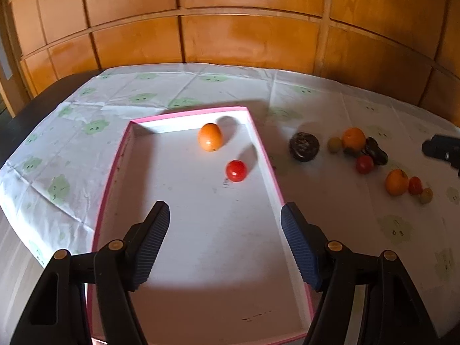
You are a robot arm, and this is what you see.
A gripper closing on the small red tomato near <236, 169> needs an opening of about 24 mm.
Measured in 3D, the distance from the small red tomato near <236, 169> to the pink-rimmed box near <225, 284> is 124 mm.
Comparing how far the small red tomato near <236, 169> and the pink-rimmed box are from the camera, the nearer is the pink-rimmed box.
